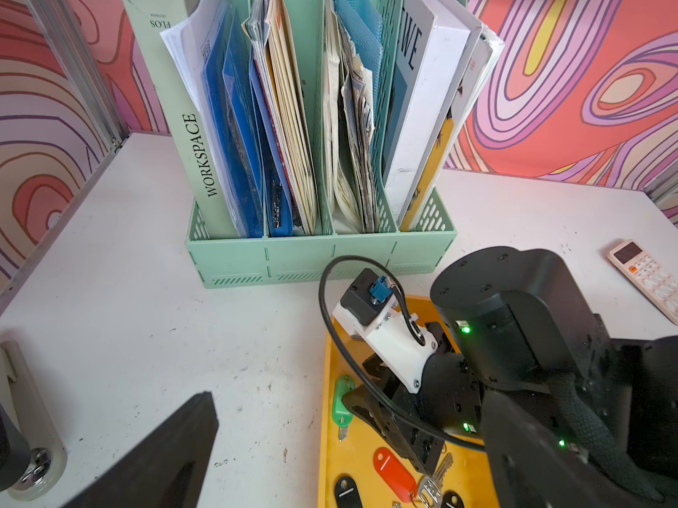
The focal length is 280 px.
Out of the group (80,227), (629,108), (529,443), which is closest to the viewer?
(529,443)

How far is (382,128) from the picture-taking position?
0.364 meters

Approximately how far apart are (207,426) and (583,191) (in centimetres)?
81.4

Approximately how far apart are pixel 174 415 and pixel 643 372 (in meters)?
0.216

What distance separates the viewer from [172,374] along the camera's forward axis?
0.315m

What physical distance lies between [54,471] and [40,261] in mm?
243

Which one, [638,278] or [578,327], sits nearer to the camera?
[578,327]

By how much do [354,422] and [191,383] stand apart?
0.180 meters

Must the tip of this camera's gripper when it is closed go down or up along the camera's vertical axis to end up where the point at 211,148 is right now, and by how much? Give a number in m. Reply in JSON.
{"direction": "up", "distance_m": 0.139}

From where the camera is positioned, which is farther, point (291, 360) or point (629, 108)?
point (629, 108)

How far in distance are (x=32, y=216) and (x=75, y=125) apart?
0.161 metres

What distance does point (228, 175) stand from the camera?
29.8cm

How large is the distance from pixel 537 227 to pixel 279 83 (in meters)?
0.518

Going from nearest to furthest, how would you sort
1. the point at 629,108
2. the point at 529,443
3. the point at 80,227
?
the point at 529,443 → the point at 80,227 → the point at 629,108

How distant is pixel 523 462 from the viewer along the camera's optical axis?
0.244ft

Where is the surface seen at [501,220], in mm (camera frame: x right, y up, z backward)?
(308, 60, -529)

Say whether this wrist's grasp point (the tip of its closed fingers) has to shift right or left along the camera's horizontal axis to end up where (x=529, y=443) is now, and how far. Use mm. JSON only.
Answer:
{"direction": "right", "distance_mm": 46}

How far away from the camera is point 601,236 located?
54.0 cm

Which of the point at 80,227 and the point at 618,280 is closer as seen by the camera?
the point at 80,227

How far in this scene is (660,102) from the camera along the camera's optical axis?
0.532 metres

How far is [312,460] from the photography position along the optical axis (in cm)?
28.6

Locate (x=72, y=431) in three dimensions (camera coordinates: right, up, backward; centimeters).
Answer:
(-25.2, -15.7, -27.8)

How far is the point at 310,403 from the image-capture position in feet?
1.030

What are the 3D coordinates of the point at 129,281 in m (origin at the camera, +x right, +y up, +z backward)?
(-0.267, -0.033, -0.370)

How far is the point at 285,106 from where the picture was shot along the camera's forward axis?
281 millimetres

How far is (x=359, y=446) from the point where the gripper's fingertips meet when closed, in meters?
0.243

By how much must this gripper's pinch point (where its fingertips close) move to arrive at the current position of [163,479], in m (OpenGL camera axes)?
(-0.047, -0.004, 0.023)
